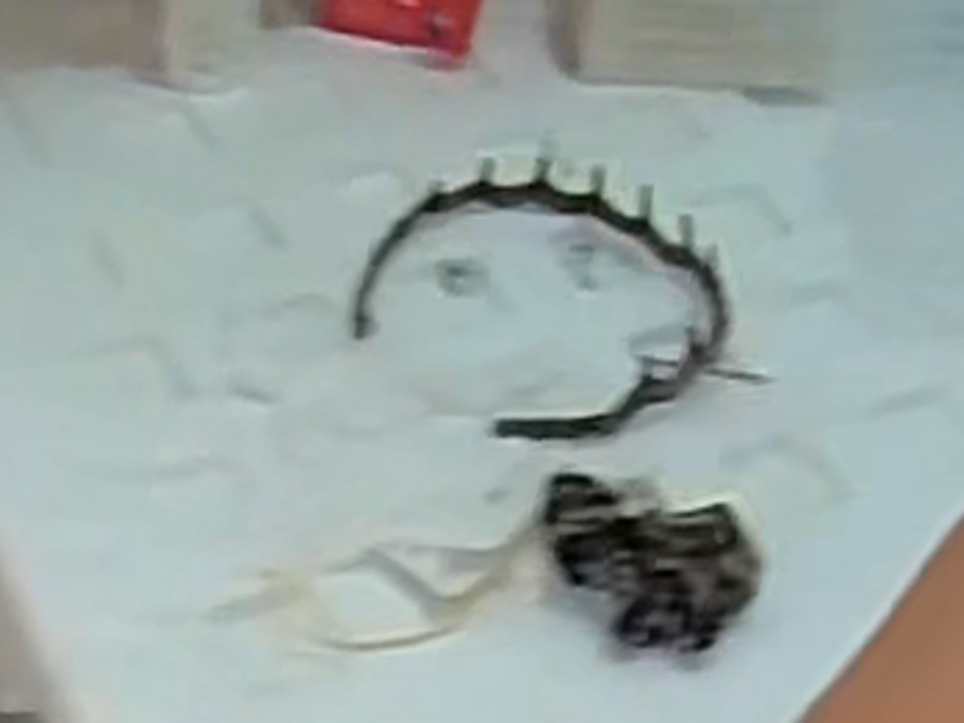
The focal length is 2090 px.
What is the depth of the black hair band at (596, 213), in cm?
83.0
